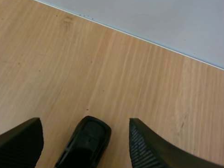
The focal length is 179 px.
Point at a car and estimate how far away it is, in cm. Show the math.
Location: (81, 150)
Endpoints: (65, 148), (96, 165)
Size in the image = √((96 - 65)² + (165 - 148)²) = 35 px
Actual size ≈ 2.6 cm
Depth = focal length × actual size / size in the image = 179 × 2.6 / 35 = 13.3 cm
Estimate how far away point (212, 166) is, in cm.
6.1
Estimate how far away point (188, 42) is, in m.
0.183
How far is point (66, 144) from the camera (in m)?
0.146
